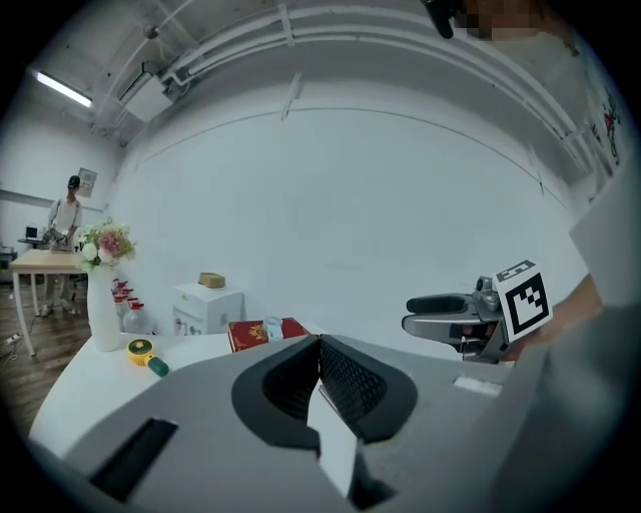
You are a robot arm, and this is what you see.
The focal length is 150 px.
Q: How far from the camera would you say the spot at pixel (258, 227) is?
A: ~33.9 inches.
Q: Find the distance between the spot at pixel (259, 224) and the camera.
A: ~33.9 inches.
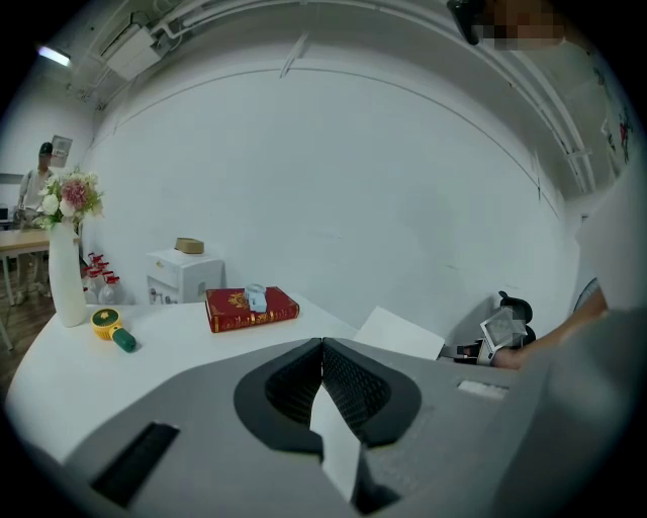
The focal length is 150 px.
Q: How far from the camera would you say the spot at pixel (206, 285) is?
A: ~25.4 inches.
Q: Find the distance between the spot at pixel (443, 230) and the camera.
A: ~28.4 inches.
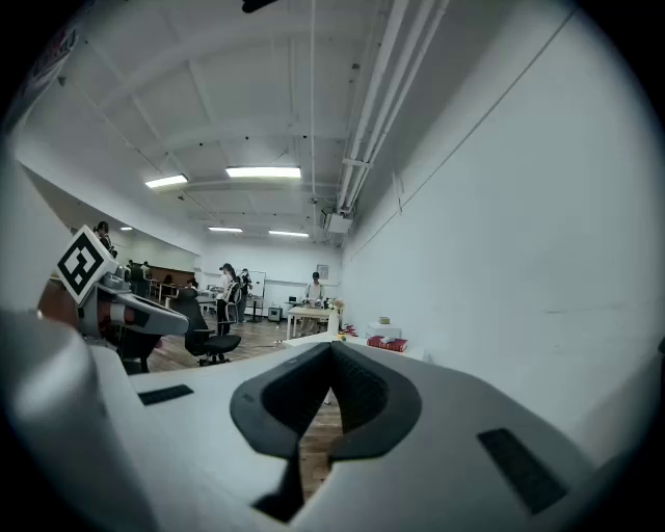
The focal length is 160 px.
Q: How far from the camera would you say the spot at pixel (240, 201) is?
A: ~157.6 inches.
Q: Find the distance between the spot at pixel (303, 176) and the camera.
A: ~127.0 inches.
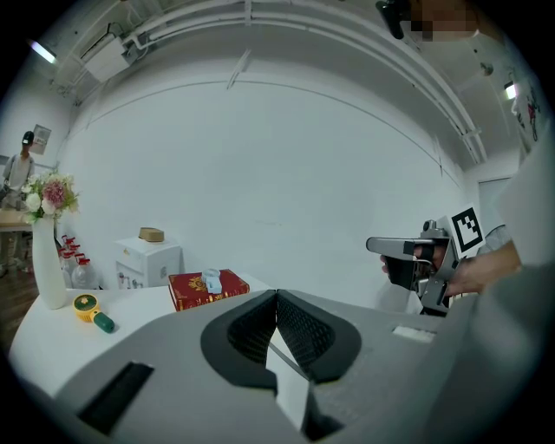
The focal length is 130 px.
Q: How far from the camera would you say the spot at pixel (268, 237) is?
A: ~30.1 inches.
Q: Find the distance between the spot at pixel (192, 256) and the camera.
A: ~28.8 inches.
